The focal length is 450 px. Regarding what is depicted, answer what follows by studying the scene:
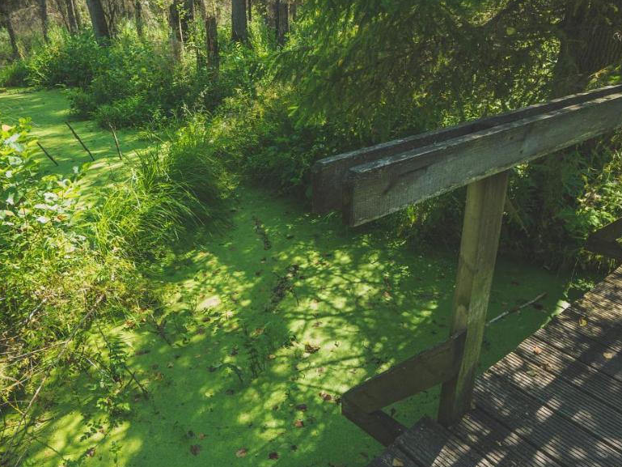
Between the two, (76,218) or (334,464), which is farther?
(76,218)

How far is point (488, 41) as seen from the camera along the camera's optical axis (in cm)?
322

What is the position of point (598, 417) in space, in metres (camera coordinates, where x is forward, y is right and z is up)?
(2.03, 1.28, -0.82)

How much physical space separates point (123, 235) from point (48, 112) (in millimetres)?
6613

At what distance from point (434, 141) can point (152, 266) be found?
3471 mm

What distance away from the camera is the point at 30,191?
3.65 m

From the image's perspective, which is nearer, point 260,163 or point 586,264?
point 586,264

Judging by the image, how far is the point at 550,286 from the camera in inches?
149

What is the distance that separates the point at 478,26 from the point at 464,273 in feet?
7.91

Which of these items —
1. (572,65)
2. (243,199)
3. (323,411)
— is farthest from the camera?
(243,199)

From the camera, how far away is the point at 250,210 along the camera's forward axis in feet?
17.9

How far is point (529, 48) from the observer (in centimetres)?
332

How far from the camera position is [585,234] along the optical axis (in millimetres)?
3820

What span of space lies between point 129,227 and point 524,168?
12.0 feet

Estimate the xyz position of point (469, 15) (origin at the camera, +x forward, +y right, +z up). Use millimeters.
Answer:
(3300, 1123, 1545)

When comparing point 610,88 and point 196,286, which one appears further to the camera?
point 196,286

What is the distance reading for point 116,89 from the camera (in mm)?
9276

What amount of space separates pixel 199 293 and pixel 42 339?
1239 mm

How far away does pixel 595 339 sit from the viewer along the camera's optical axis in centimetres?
250

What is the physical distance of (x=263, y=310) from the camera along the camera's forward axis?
3714mm

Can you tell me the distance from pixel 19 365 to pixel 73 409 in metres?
0.53

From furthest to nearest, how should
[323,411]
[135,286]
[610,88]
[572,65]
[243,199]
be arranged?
[243,199], [135,286], [572,65], [323,411], [610,88]

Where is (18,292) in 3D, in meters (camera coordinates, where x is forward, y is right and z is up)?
(3.24, -2.13, -0.43)
